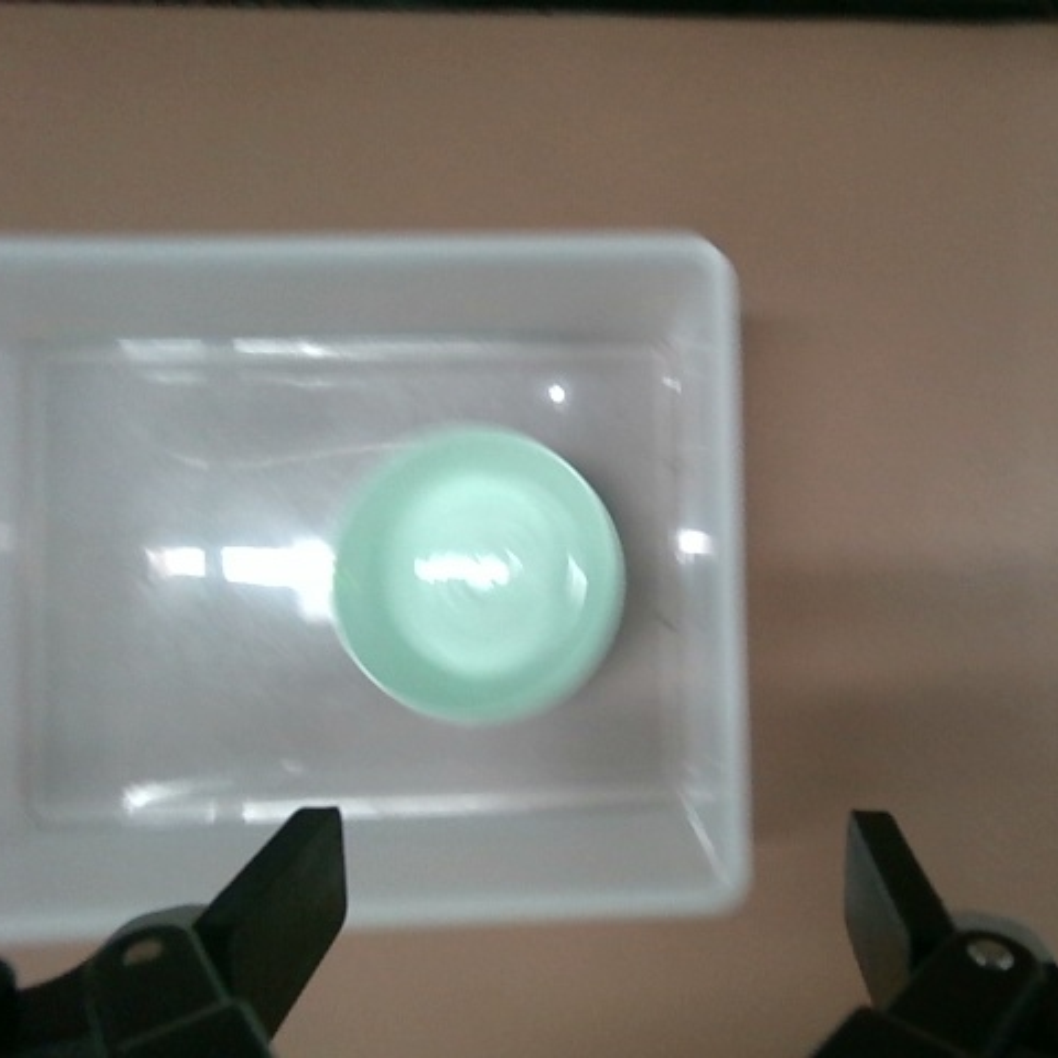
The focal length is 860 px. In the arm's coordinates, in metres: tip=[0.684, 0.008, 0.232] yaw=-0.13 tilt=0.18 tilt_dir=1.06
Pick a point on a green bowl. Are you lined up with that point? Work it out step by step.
Green bowl: at (477, 574)
Spot straight below the gripper: (594, 712)
Error right in the picture ≈ -0.054 m
Error up in the picture ≈ 0.064 m
Picture right, in the arm's axes = (cos(yaw), sin(yaw)) = (cos(-0.13), sin(-0.13)) = (0.992, -0.130)
Picture up, in the arm's axes = (-sin(yaw), cos(yaw)) = (0.130, 0.992)
Move = error right × picture right + error up × picture up = -0.054 × (0.992, -0.130) + 0.064 × (0.130, 0.992) = (-0.045, 0.071) m
Target = tip + move = (0.684, 0.008) + (-0.045, 0.071) = (0.639, 0.079) m
Distance to move = √((-0.045)² + 0.071²) = 0.084 m
Lined up (within 0.02 m)? 0.084 ≥ 0.02, so no
